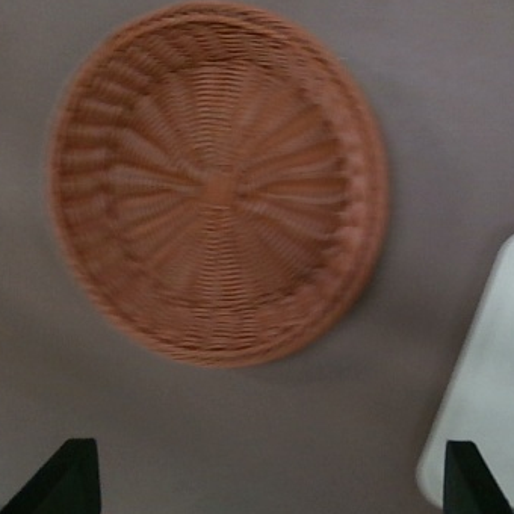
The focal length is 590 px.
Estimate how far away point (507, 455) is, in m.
0.512
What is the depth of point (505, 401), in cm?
50.5
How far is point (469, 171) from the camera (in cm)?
48.3
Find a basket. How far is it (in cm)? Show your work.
Location: (219, 164)
Edges: (218, 3), (218, 366)
Apparent size = 366 - 3 = 363 px
Physical size ≈ 28.9 cm
Distance = focal length × physical size / apparent size = 590 × 28.9 / 363 = 47.0 cm
